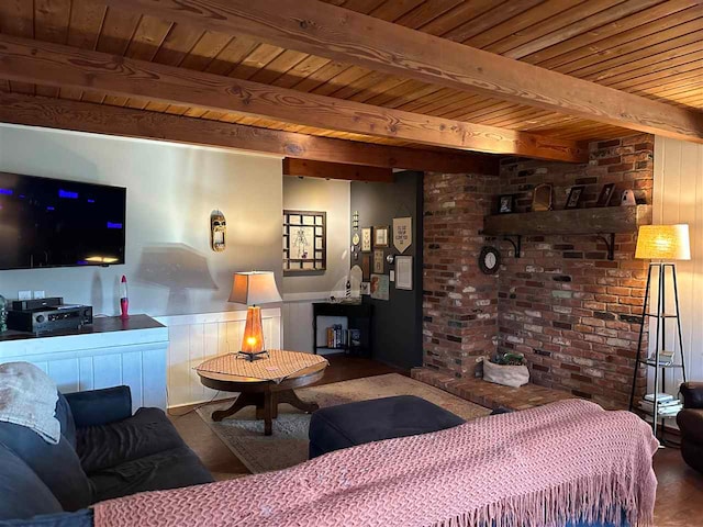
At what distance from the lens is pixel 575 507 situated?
157cm

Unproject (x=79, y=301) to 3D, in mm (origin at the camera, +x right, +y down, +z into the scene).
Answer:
(-2102, 293, 3809)

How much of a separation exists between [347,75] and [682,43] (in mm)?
1566

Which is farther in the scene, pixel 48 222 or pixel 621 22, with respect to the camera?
pixel 48 222

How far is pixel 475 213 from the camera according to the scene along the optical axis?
198 inches

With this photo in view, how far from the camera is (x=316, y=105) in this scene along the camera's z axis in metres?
2.96

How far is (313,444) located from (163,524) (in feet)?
4.85

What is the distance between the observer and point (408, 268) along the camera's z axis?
559 centimetres

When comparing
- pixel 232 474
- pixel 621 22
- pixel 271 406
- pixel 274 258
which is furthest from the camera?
pixel 274 258

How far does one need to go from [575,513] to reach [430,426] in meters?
0.93

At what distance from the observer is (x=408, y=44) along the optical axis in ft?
6.48

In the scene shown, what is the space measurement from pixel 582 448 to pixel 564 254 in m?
3.20

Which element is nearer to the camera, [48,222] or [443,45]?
[443,45]

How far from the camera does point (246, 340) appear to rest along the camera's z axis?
394 cm

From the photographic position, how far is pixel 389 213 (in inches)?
232

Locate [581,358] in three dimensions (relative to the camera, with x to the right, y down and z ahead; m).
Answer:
(2.04, 0.84, 4.36)

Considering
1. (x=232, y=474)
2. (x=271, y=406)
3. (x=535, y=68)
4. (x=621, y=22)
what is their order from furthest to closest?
(x=271, y=406), (x=232, y=474), (x=535, y=68), (x=621, y=22)

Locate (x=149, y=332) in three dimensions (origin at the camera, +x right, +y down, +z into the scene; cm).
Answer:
(-135, 46, 329)

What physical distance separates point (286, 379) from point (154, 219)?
183 centimetres

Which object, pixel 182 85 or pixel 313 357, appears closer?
pixel 182 85

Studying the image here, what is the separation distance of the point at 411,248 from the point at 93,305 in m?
3.22

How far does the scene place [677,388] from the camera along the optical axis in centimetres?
377

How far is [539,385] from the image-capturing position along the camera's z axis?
470cm
